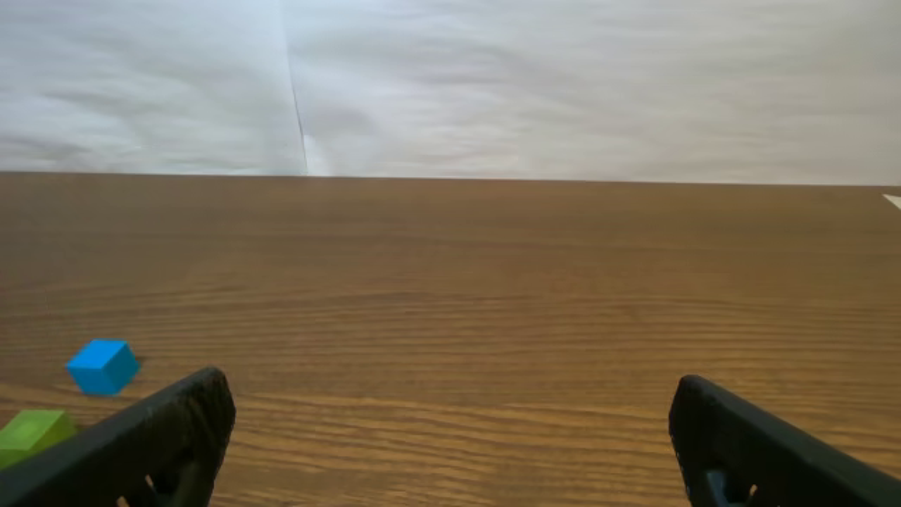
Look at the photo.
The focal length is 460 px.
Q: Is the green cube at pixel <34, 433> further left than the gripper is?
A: Yep
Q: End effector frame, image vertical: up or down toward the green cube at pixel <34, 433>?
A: Down
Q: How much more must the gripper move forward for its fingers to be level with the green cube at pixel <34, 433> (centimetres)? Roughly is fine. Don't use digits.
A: Eleven centimetres
